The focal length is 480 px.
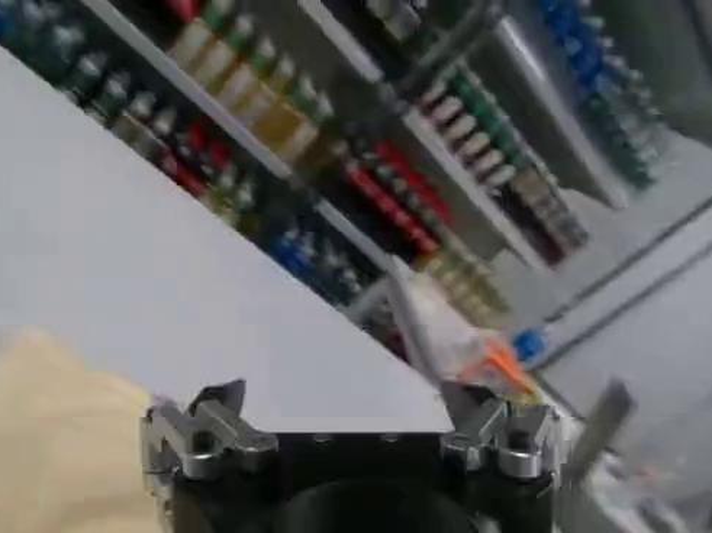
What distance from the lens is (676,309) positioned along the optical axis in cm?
307.8

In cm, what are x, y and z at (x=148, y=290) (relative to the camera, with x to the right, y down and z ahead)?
(-17.5, 2.0, 39.1)

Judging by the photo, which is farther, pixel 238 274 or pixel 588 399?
pixel 588 399

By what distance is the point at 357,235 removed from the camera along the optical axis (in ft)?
4.894

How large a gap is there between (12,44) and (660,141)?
1901 mm

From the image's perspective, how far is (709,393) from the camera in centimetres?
337.7

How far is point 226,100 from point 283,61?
188 millimetres

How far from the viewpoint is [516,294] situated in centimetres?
190.9

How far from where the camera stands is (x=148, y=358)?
1.113ft

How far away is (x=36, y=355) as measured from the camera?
0.874 feet

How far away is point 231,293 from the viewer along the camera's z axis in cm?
49.7

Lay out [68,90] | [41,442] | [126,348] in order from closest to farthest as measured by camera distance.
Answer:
[41,442] → [126,348] → [68,90]

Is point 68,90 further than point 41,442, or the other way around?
point 68,90

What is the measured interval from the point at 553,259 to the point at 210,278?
60.89 inches

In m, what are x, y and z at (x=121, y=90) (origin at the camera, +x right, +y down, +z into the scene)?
(-0.611, -0.458, 1.198)

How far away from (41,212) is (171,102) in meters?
1.151

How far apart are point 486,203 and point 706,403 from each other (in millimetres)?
2914

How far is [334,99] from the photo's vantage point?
1.465m

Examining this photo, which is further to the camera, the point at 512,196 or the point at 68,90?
the point at 512,196

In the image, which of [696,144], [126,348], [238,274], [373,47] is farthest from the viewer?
[696,144]

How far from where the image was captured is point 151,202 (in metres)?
0.489

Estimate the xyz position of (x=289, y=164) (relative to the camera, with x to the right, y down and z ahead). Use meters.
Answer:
(-0.192, -0.289, 1.351)

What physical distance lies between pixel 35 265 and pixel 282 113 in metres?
1.068
